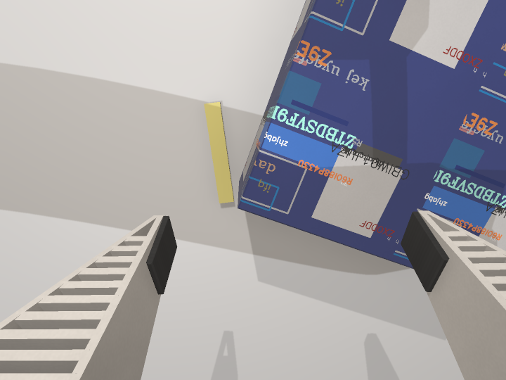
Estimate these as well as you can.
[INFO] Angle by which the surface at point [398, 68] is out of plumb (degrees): 90 deg
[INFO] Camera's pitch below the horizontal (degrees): 76 deg
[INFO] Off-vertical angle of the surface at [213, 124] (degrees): 90 deg
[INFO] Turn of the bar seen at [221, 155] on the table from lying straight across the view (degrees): 83 deg
